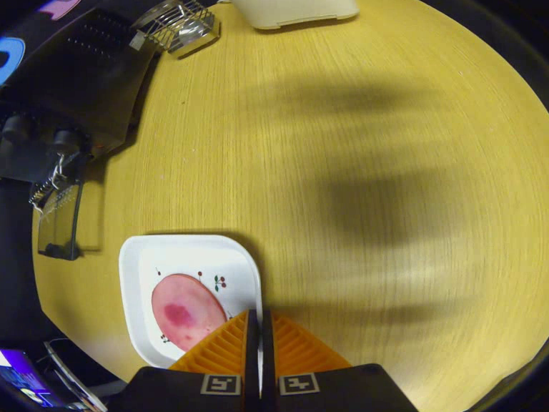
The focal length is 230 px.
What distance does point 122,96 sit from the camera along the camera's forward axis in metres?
0.204

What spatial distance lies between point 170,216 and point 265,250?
0.100 meters

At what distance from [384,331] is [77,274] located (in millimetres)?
443

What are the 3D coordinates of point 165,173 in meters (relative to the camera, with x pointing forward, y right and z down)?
(0.208, -0.105, -0.037)

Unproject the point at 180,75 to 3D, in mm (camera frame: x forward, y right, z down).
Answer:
(223, -109, -182)

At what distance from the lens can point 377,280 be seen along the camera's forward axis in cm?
13.5

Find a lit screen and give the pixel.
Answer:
(14,370)

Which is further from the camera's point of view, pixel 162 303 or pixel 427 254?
pixel 162 303

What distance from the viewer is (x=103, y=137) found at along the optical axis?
19.3cm

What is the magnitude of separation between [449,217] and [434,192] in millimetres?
21

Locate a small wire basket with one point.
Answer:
[177,23]

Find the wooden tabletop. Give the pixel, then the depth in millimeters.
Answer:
[372,166], 143 millimeters

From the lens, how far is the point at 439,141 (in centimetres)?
12.5

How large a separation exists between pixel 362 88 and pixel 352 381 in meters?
0.197

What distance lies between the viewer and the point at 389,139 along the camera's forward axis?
5.47 inches

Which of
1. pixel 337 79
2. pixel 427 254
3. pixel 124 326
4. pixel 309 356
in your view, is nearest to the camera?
pixel 309 356

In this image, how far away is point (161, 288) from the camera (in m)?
0.182

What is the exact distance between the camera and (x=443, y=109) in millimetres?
124

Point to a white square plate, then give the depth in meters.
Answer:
(143, 266), 0.196 meters

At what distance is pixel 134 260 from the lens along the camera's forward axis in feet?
0.634

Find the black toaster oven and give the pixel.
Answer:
(86,80)

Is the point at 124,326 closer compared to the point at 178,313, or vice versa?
the point at 178,313
